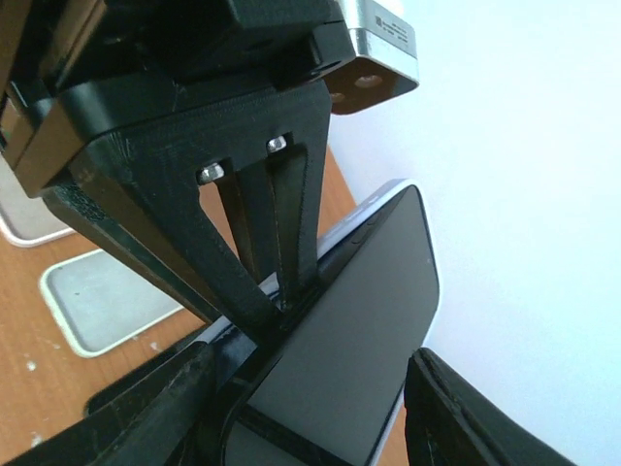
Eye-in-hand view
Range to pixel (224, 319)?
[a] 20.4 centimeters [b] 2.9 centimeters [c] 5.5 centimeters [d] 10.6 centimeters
d
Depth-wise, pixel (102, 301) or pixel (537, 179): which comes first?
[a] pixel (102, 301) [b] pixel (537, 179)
a
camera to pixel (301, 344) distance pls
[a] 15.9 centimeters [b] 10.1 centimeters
b
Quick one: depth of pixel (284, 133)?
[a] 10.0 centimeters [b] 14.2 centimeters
a
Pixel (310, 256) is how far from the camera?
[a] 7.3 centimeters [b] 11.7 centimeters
b
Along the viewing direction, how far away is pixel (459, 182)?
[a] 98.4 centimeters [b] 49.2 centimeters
b
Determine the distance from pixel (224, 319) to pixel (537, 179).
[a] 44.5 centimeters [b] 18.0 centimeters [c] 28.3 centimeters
a
